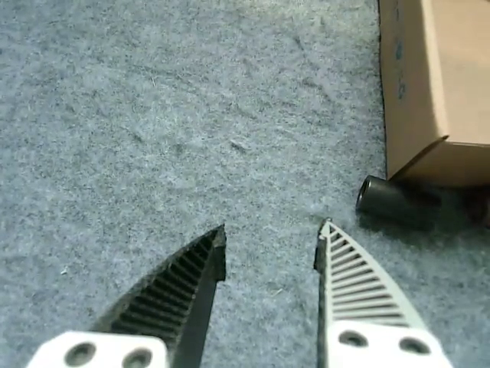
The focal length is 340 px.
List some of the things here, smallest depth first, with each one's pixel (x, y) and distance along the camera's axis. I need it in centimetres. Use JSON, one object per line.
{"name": "cardboard box", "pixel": [436, 54], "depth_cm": 14.2}
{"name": "black cylinder", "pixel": [406, 205], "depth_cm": 16.1}

